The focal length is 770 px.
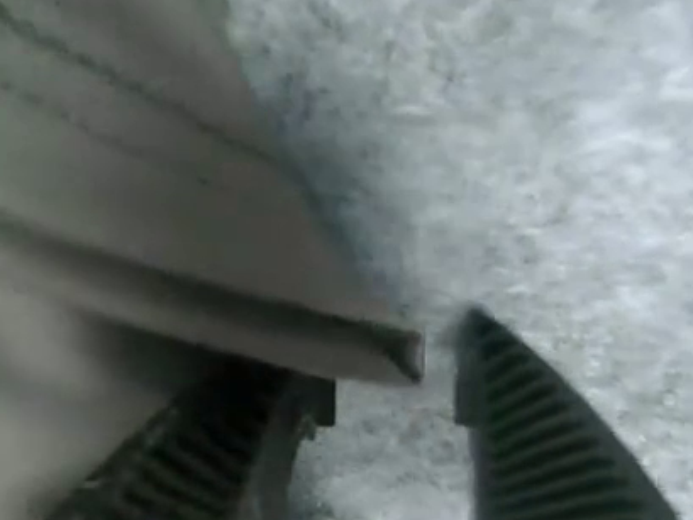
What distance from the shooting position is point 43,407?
12.1 centimetres

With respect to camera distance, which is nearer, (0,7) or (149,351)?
(0,7)

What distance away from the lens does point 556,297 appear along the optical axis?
0.111 metres

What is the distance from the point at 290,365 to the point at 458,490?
4.4 centimetres

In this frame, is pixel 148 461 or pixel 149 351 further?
pixel 149 351

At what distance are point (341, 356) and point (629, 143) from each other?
0.052 meters

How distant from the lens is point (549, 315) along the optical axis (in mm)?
113

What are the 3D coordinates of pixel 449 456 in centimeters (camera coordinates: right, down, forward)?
(1.8, 3.4, 13.4)

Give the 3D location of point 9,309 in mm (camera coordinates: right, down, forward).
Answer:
(-51, 7, 116)

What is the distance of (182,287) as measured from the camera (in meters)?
0.113

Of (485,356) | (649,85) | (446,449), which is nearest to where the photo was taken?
(649,85)

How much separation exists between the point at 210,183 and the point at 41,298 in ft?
0.104

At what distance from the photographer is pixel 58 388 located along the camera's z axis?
0.121 meters

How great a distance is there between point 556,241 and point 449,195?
0.053 ft

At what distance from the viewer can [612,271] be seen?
107 mm

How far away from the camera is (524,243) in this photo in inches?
4.20

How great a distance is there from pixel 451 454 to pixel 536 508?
0.044 meters

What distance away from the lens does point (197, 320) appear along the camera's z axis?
4.46 inches

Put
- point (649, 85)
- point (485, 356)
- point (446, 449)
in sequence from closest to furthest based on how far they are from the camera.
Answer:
1. point (649, 85)
2. point (485, 356)
3. point (446, 449)

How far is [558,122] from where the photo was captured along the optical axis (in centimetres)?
9.6

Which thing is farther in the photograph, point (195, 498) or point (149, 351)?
point (149, 351)

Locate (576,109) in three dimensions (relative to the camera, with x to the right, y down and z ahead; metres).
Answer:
(0.028, -0.019, 0.095)

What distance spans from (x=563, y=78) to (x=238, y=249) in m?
0.050
